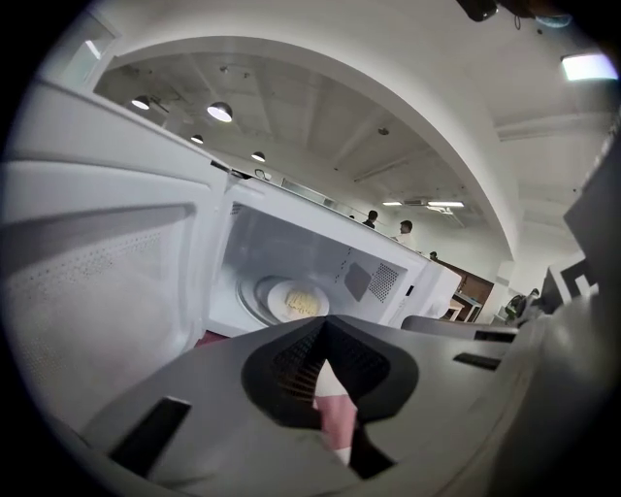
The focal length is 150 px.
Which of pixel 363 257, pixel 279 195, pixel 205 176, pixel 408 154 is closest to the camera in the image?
pixel 205 176

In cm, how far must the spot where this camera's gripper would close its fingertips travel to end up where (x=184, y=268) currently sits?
13.1

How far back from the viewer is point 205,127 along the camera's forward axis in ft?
9.608

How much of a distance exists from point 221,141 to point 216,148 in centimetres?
25.5

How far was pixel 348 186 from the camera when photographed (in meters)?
4.472

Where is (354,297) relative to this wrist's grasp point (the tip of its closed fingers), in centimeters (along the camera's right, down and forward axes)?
(8.0, 7.3, 22.4)

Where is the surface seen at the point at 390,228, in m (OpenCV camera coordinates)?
(2.376, -0.536, 4.502)

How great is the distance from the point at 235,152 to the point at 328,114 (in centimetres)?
305.6

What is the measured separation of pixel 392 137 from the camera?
80.17 inches

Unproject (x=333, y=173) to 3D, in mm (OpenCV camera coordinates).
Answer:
(476, -2255, 4311)

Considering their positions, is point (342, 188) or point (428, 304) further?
point (342, 188)

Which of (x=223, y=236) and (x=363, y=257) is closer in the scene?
(x=223, y=236)

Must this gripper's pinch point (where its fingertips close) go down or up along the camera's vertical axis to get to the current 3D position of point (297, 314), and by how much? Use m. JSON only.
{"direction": "down", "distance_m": 0.075}

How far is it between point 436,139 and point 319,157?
12.315ft

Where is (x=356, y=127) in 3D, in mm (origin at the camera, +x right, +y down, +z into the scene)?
(714, -2187, 2246)

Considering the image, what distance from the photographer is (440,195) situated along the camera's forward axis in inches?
110.76

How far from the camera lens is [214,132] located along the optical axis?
3.160 meters

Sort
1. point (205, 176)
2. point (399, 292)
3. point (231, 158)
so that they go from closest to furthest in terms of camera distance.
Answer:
point (205, 176) < point (399, 292) < point (231, 158)

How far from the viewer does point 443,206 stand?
292.6 cm

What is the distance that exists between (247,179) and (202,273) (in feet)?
0.379

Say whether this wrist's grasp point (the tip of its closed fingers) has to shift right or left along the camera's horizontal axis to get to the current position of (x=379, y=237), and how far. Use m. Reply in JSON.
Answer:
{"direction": "right", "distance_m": 0.077}

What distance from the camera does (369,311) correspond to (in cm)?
27.3

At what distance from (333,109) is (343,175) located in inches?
94.18

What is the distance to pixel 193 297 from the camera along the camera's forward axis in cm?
12.9

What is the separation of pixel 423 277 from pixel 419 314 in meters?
0.069

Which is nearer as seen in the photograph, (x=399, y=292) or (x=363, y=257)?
(x=399, y=292)

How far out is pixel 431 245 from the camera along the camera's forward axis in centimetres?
370.8
